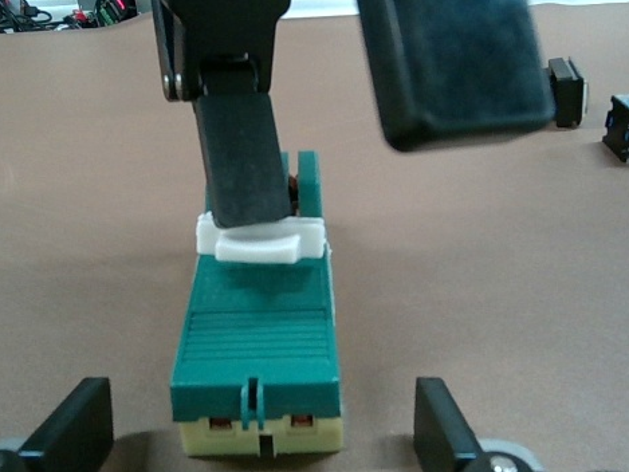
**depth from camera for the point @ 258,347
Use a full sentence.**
The camera's distance to the point @ 258,347 comes out to 140 mm.

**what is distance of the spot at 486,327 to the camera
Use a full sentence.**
The camera's distance to the spot at 486,327 comes out to 187 mm.

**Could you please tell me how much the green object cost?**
I'm afraid I can't tell its price from the photo.

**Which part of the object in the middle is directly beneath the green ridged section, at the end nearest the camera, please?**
A pale yellow part

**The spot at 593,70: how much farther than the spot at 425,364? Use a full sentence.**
Measured from the camera, the spot at 593,70 sits behind the spot at 425,364 by 272 mm.

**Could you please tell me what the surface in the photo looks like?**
A plain brown, flat surface

